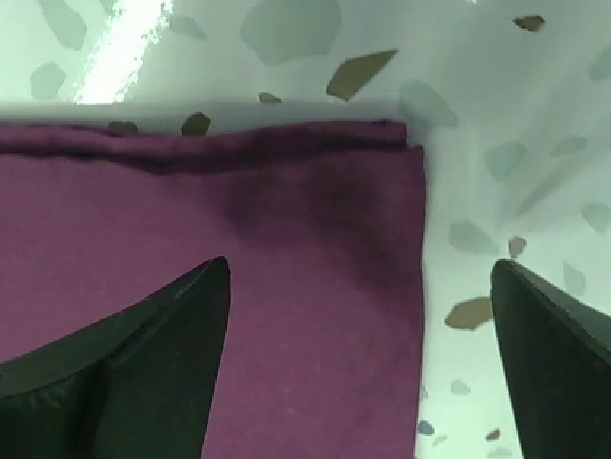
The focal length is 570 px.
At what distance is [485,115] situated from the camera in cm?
13.3

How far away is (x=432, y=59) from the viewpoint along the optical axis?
0.410 feet

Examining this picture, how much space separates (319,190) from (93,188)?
2.36 inches

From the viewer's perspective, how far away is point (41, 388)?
0.239 feet

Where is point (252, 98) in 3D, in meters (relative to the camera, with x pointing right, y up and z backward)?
(-0.012, 0.031, -0.137)

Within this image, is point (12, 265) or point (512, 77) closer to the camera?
point (512, 77)

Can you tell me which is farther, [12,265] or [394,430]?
[394,430]

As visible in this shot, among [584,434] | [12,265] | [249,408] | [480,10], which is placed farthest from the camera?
[249,408]

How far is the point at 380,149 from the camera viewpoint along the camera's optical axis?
0.139 metres

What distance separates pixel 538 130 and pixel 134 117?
0.326ft

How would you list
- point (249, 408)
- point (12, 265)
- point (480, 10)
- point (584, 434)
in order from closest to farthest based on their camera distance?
point (584, 434)
point (480, 10)
point (12, 265)
point (249, 408)

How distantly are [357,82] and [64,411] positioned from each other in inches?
3.58

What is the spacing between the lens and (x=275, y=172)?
0.478ft

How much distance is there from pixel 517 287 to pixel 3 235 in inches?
5.48

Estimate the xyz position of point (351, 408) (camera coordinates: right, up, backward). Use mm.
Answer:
(17, -65, -212)

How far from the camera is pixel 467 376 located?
0.202 metres

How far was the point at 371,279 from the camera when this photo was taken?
0.545ft

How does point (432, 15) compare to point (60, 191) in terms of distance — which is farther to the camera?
point (60, 191)

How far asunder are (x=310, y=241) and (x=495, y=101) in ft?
0.201

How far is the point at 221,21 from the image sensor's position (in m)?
0.125

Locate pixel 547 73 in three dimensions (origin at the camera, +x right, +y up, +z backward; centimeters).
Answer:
(5.5, 3.5, -12.4)

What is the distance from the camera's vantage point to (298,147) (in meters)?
0.143

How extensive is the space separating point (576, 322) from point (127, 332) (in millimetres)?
78
